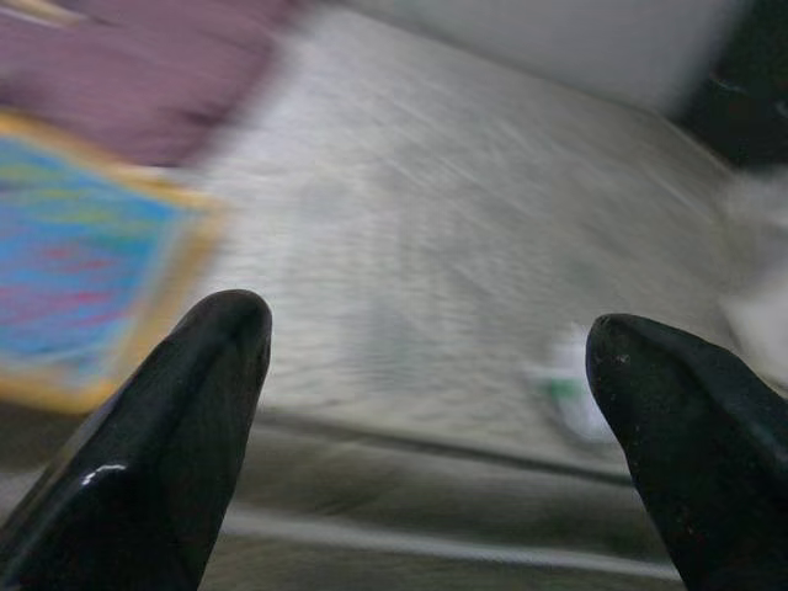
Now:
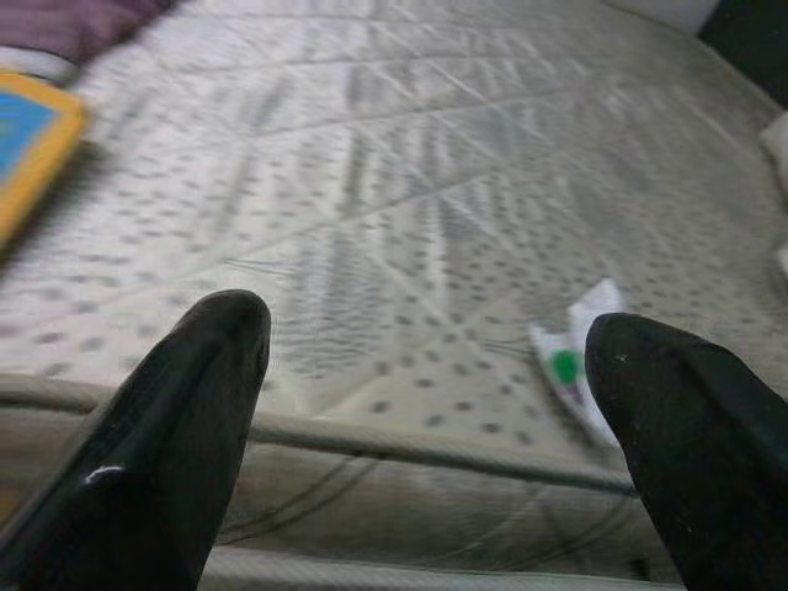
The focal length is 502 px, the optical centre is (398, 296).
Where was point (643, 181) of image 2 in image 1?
[616, 249]
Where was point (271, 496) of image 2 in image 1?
[345, 477]
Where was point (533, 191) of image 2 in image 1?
[526, 259]
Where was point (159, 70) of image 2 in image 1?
[236, 170]
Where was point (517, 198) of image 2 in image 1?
[513, 265]
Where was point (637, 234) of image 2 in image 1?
[610, 292]
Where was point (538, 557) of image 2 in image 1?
[536, 532]
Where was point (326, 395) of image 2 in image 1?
[381, 407]
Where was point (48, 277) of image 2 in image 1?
hidden
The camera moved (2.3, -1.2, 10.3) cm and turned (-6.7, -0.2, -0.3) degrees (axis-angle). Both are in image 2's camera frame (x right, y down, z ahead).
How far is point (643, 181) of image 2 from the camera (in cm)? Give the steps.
Match in image 1: (616, 249)
Lens distortion: small
Without the rotation = (616, 249) rotated by (6.7, 0.2, 0.3) degrees = (622, 190)
Shift in x = 622 - 643 = -21 px
Pixels from centre = 622 - 398 = 224 px
Depth = (focal length * move right - pixels from centre * move ahead) / shift = (502 * 2.3 - 224 * 10.3) / (-21) = (1154.6 - 2307.2) / (-21) = -1152.6 / (-21) = 54.9 cm
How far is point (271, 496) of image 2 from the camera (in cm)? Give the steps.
Match in image 1: (345, 477)
Lens distortion: small
Without the rotation = (345, 477) rotated by (6.7, 0.2, 0.3) degrees = (348, 413)
Shift in y = 413 - 496 = -83 px
Pixels from centre = 413 - 296 = 117 px
Depth = (focal length * move down - pixels from centre * move ahead) / shift = (502 * (-1.2) - 117 * 10.3) / (-83) = (-602.4 - 1205.1) / (-83) = -1807.5 / (-83) = 21.8 cm
